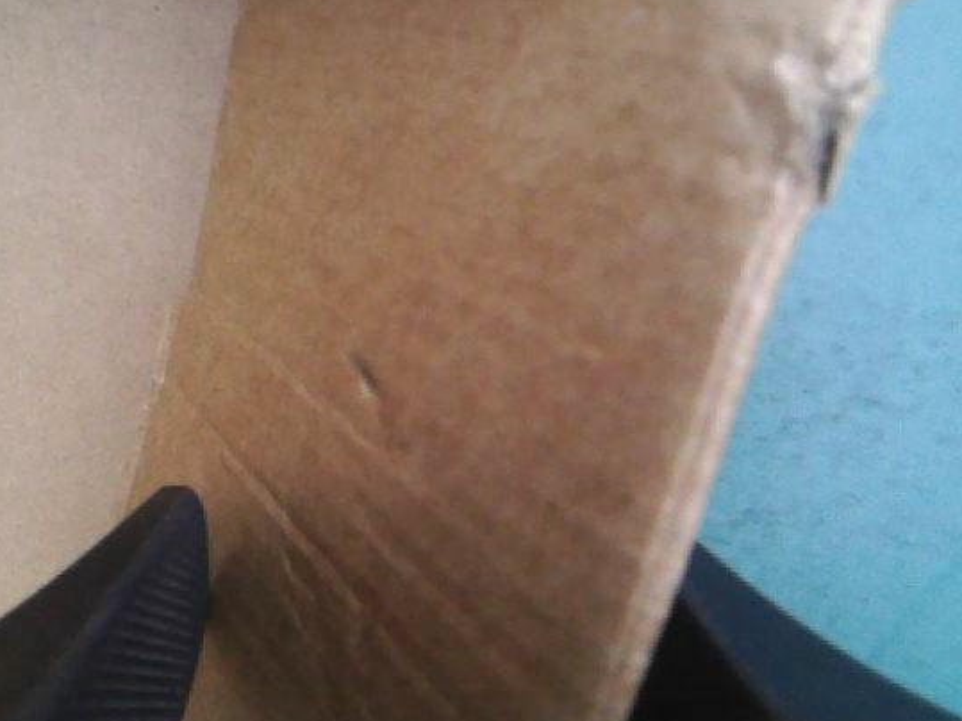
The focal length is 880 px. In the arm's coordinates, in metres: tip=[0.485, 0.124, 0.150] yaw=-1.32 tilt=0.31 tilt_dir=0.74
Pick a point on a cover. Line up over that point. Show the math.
Cover: pixel (473, 273)
Spot straight below the gripper: (400, 552)
Error right in the picture ≈ 0.010 m
Error up in the picture ≈ 0.040 m
Picture right, in the arm's axes = (cos(yaw), sin(yaw)) = (cos(-1.32), sin(-1.32)) = (0.248, -0.969)
Picture up, in the arm's axes = (-sin(yaw), cos(yaw)) = (0.969, 0.248)
Move = error right · picture right + error up · picture up = 0.010 · (0.248, -0.969) + 0.040 · (0.969, 0.248) = (0.041, 0.000) m
Target = tip + move = (0.485, 0.124) + (0.041, 0.000) = (0.526, 0.124) m
Length of the move = √(0.041² + 0.000²) = 0.041 m
Lined up to begin with (within 0.02 m)? 0.041 ≥ 0.02, so no
